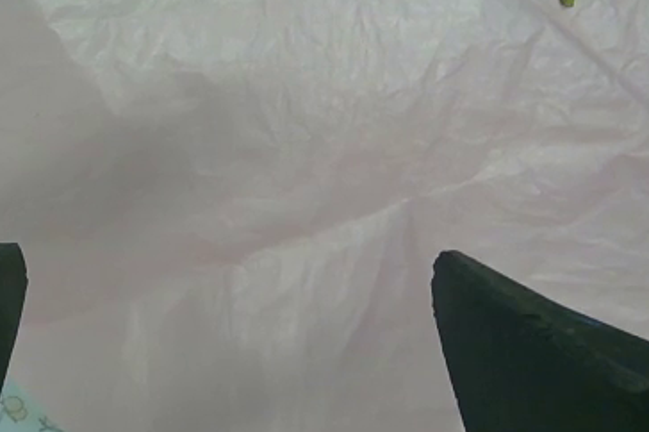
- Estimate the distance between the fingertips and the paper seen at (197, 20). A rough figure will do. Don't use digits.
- sixteen centimetres
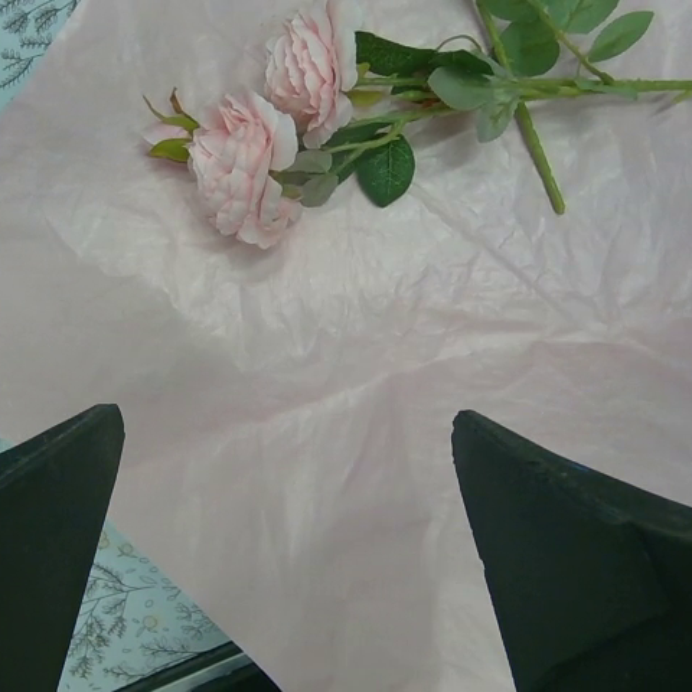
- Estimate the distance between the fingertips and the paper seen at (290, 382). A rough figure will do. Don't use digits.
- nineteen centimetres
